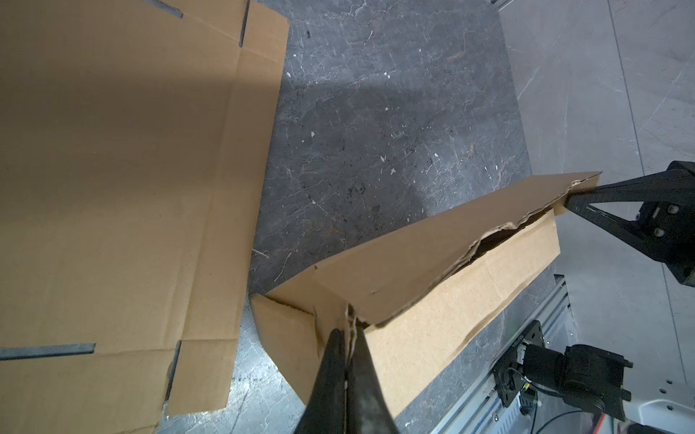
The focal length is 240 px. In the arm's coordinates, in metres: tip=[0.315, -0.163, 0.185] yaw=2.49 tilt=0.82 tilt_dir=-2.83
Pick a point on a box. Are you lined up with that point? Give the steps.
Box: at (423, 315)
Going straight down, the gripper lands at: (345, 345)
Offset right in the image ≈ 0.057 m
Offset up in the image ≈ 0.001 m
Image right, in the arm's axes = (cos(yaw), sin(yaw)) = (cos(2.49), sin(2.49)) = (-0.795, 0.606)
Image up, in the arm's axes = (-sin(yaw), cos(yaw)) = (-0.606, -0.795)
Move = offset right * image right + offset up * image up = 0.057 * (-0.795, 0.606) + 0.001 * (-0.606, -0.795) = (-0.046, 0.034) m
Target = tip + move = (0.315, -0.163) + (-0.046, 0.034) = (0.269, -0.129) m
Length of the move = sqrt((-0.046)^2 + 0.034^2) = 0.057 m
Lined up (within 0.02 m)? 0.057 >= 0.02, so no
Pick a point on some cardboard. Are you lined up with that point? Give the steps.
Cardboard: at (138, 104)
Going straight down, the gripper lands at: (345, 345)
Offset right in the image ≈ -0.102 m
Offset up in the image ≈ 0.151 m
Image right, in the arm's axes = (cos(yaw), sin(yaw)) = (cos(2.49), sin(2.49)) = (-0.795, 0.606)
Image up, in the arm's axes = (-sin(yaw), cos(yaw)) = (-0.606, -0.795)
Move = offset right * image right + offset up * image up = -0.102 * (-0.795, 0.606) + 0.151 * (-0.606, -0.795) = (-0.010, -0.182) m
Target = tip + move = (0.315, -0.163) + (-0.010, -0.182) = (0.305, -0.345) m
Length of the move = sqrt((-0.010)^2 + (-0.182)^2) = 0.182 m
Lined up (within 0.02 m)? 0.182 >= 0.02, so no
